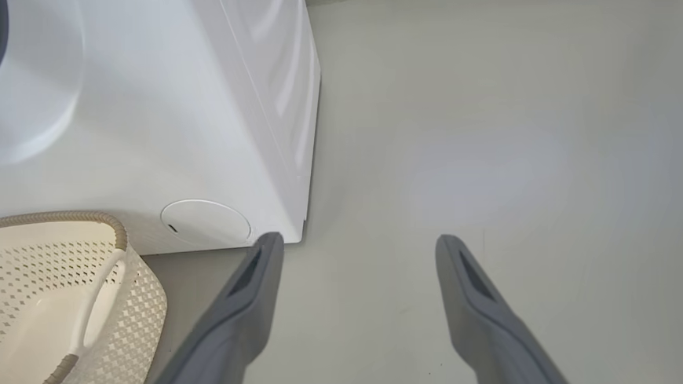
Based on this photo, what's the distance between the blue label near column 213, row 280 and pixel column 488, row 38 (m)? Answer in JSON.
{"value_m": null}
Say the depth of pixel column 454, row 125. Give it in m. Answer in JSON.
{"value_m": 0.609}
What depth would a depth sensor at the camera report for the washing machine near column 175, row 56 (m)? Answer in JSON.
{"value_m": 0.293}
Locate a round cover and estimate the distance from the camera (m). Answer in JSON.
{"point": [205, 221], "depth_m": 0.462}
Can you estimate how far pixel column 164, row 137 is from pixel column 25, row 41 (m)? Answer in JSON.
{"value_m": 0.130}
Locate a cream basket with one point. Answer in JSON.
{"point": [1, 324]}
